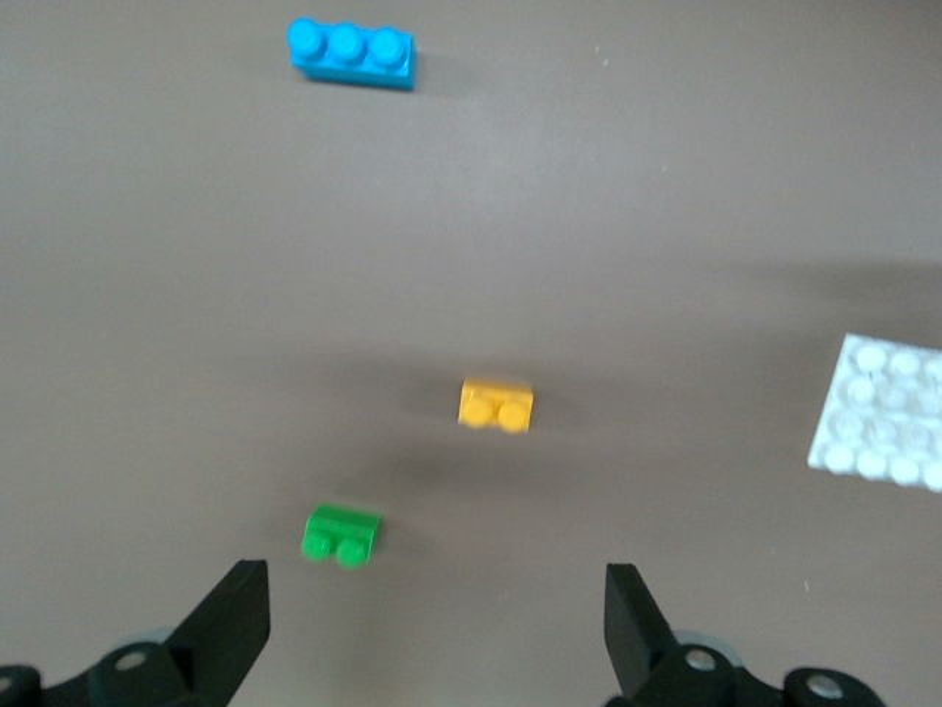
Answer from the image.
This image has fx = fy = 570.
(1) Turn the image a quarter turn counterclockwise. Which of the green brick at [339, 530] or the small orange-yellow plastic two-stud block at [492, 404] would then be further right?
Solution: The green brick
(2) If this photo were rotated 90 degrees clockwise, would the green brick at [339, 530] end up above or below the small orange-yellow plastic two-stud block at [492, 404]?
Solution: Above
